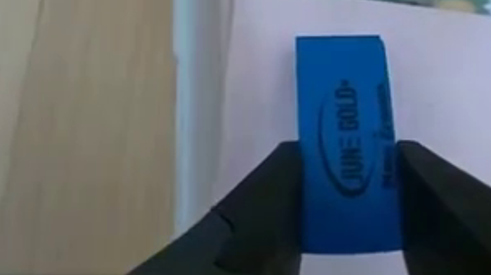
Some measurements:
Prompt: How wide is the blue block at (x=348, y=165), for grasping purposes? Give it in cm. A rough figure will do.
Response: 2 centimeters wide.

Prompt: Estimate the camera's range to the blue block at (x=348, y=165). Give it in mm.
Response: The depth is 102 millimeters.

